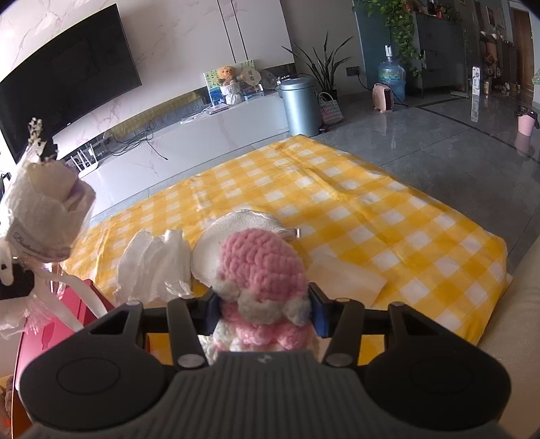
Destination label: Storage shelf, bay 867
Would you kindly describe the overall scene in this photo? A dark gripper is in the foreground, with a pink and white bundled object in front of it, above a table covered in a yellow and white checked cloth. Several pale, crumpled or flat items lie on the cloth, and another bundled item is at the left edge. Behind the table are a large dark screen, a bin, some green plants and a shiny grey floor.
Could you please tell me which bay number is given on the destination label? The destination label gives bay 867.
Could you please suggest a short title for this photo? Gripper at Work in an Indoor Room
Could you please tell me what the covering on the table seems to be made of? Woven fabric or cloth
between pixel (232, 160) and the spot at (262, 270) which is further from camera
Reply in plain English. As for pixel (232, 160) and the spot at (262, 270), the farther away is pixel (232, 160).
